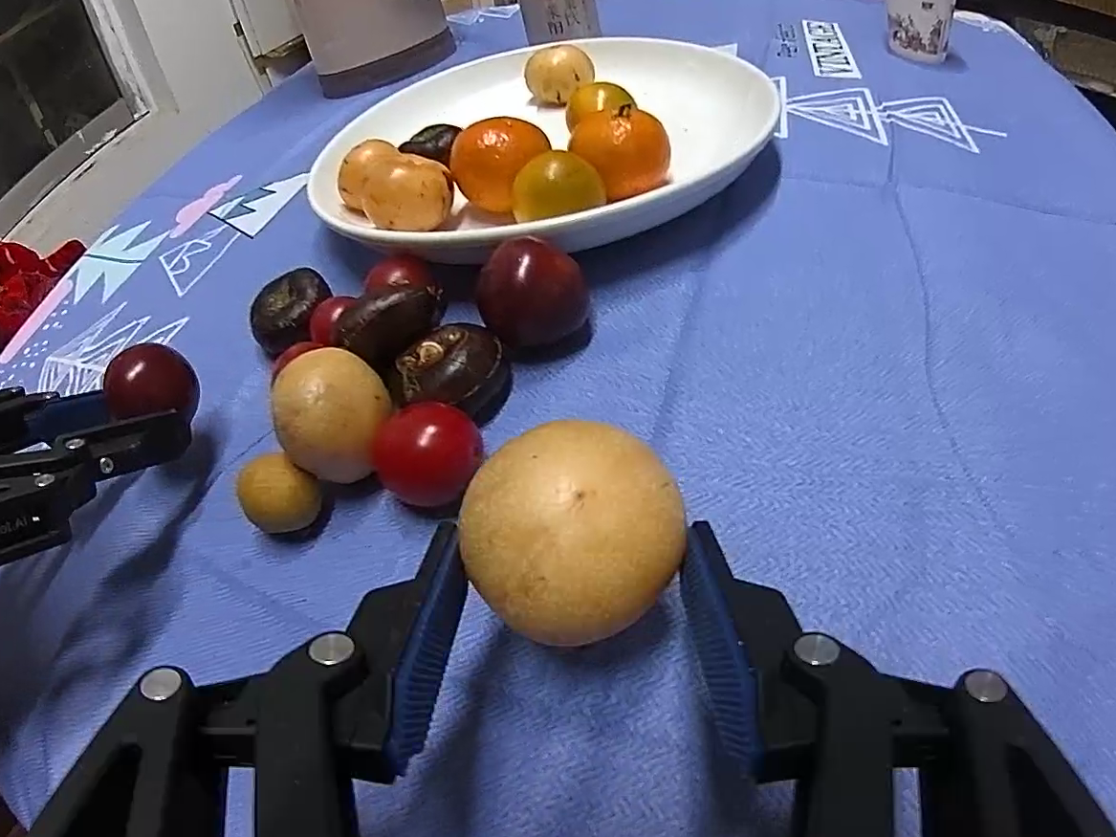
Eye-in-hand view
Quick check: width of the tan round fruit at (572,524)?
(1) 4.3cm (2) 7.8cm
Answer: (1)
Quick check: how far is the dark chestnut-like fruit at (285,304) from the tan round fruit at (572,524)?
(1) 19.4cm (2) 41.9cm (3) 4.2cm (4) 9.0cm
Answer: (1)
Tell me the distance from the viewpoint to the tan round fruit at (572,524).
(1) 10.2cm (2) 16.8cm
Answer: (1)
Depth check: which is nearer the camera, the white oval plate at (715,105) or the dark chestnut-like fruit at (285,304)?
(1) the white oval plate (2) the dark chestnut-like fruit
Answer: (2)
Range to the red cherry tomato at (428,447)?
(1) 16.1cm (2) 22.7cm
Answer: (1)
